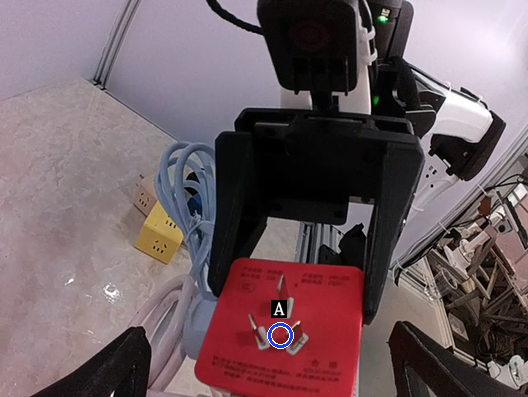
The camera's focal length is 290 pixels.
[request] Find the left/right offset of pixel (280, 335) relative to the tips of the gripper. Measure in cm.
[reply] right: 0.4
